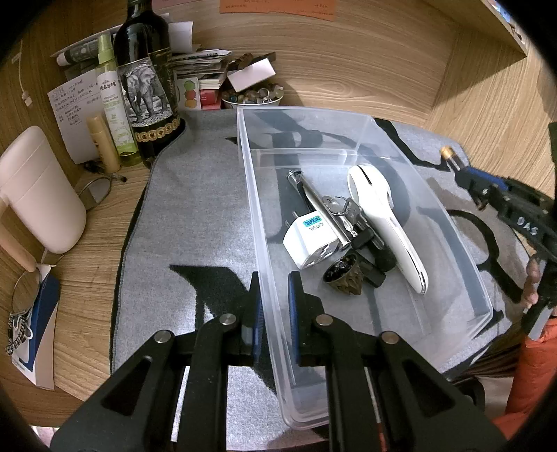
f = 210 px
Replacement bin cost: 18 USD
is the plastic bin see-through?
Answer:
Yes, it's clear
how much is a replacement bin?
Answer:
A replacement bin costs 18 USD.
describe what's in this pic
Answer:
A clear plastic bin holding a few small items, including a white plug adapter, sits on a grey and black cloth on a wooden surface, with bottles and other clutter around it and black gripper parts in view.
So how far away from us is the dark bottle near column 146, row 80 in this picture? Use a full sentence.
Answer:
The distance between the lens and the dark bottle near column 146, row 80 is 16.0 cm.
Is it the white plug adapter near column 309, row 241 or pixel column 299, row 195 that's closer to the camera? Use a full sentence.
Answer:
When the white plug adapter near column 309, row 241 and pixel column 299, row 195 are compared by distance to the camera, the closer is the white plug adapter near column 309, row 241.
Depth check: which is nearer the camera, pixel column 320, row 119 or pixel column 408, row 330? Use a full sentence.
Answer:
The nearer to the camera, of pixel column 320, row 119 and pixel column 408, row 330, is pixel column 408, row 330.
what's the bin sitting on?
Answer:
A grey and black cloth
